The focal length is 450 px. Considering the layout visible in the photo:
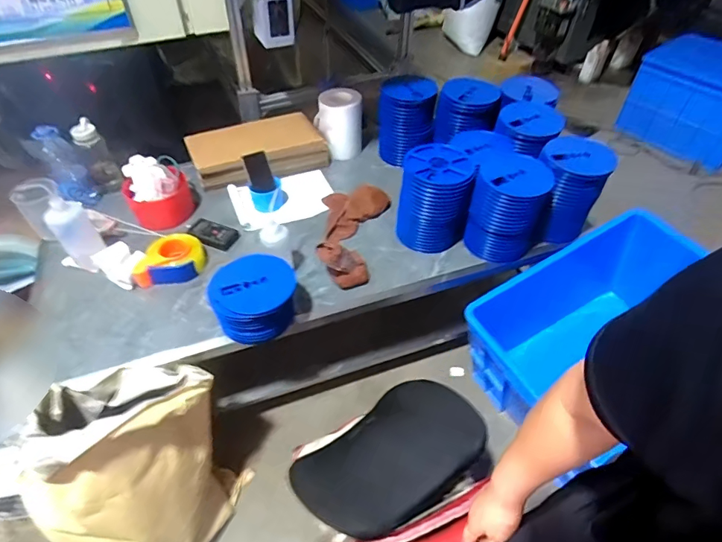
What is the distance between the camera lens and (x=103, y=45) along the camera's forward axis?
126.1 cm

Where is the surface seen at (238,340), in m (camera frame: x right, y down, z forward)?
(-0.278, 0.158, 1.014)

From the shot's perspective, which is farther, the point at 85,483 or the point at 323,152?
the point at 323,152

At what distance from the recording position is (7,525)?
1125 mm

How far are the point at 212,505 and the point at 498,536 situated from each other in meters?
0.84

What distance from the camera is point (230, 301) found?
3.145 ft

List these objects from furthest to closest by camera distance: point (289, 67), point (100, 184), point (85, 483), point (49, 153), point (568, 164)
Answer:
point (289, 67) → point (100, 184) → point (49, 153) → point (568, 164) → point (85, 483)

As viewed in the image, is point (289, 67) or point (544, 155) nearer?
point (544, 155)

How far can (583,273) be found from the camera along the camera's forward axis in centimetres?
137.4

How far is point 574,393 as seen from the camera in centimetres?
40.6

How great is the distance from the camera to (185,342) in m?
1.02

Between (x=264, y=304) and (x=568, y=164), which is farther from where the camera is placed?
(x=568, y=164)

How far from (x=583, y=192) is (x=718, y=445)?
107.8 centimetres

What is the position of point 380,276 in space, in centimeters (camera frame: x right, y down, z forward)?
(5.1, 1.5, 117.8)

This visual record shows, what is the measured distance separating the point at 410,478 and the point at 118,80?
1718 millimetres

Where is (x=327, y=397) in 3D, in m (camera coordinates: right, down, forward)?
(-0.106, 0.401, 1.420)

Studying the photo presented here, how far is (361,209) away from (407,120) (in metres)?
0.37

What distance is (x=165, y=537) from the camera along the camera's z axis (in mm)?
954

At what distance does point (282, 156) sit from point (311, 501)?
999 mm

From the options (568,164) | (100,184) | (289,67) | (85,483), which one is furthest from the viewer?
(289,67)

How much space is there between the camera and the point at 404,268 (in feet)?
3.94

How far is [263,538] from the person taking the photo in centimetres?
114.7

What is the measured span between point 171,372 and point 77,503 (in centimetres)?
29.2
